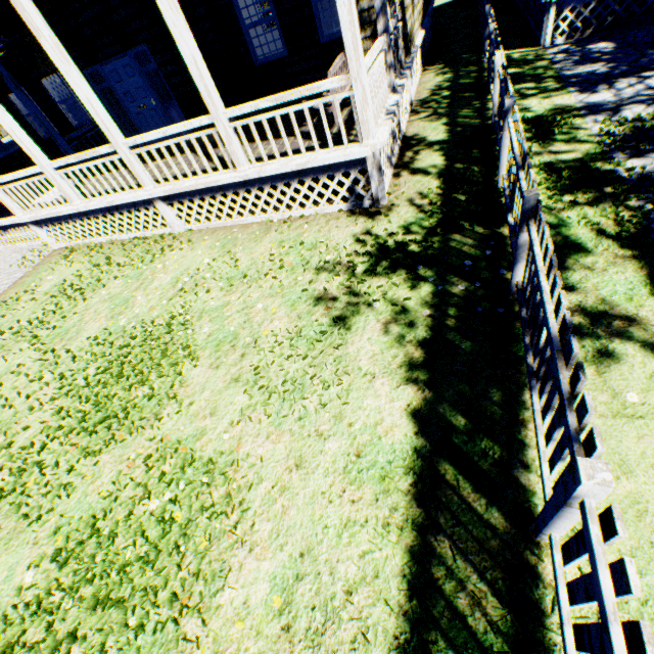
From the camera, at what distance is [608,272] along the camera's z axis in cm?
374

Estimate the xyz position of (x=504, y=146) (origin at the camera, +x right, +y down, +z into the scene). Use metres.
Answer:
(2.65, -2.70, 4.89)

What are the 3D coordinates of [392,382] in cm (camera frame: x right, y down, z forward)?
(73, 61, 360)

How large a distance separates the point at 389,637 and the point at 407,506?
84 cm

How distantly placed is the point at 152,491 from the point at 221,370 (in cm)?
157

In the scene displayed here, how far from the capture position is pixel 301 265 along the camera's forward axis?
18.4 ft

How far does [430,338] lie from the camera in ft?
12.6

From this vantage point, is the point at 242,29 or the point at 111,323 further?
the point at 242,29

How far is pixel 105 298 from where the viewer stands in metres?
6.84

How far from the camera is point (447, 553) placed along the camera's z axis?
2.50 meters

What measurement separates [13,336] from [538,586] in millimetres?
9445

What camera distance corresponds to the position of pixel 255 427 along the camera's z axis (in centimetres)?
372

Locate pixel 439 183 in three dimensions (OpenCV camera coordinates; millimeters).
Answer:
(2096, -2665, 6070)

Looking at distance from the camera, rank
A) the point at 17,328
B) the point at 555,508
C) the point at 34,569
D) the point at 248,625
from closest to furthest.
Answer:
the point at 555,508
the point at 248,625
the point at 34,569
the point at 17,328

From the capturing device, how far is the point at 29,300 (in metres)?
7.91

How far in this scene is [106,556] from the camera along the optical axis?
10.5 ft

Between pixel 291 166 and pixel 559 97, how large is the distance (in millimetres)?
6064

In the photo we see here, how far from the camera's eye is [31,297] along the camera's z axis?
26.2 feet

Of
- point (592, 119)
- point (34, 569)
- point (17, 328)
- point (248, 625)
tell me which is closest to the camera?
point (248, 625)

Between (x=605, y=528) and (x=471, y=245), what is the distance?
3930mm

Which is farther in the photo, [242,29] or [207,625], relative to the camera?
[242,29]

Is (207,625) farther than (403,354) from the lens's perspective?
No

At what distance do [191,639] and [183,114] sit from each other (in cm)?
1168
